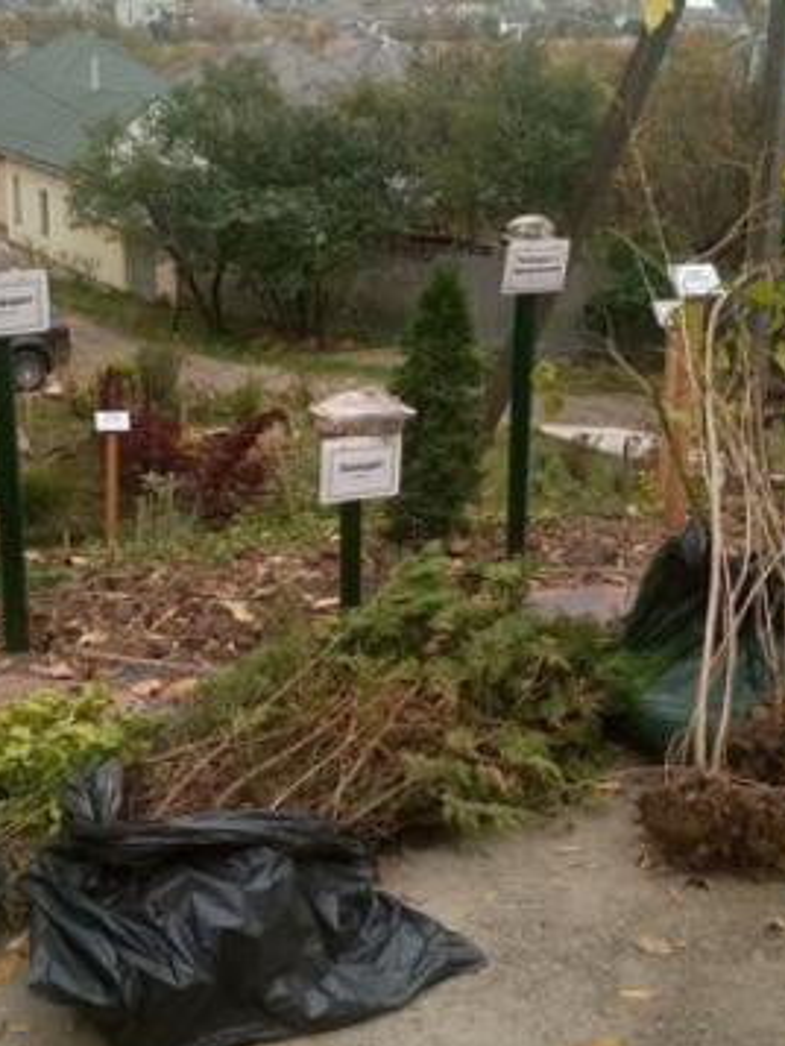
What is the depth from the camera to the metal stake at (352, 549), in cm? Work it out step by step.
Opposite edges: (350, 502), (350, 608)
Real size across the line of sight ≈ 32.0 cm
Size in pixels = 608 − 502 = 106 px
Focal length ≈ 1580 px
Distance = focal length × real size / size in pixels = 1580 × 32.0 / 106 = 477.0 cm
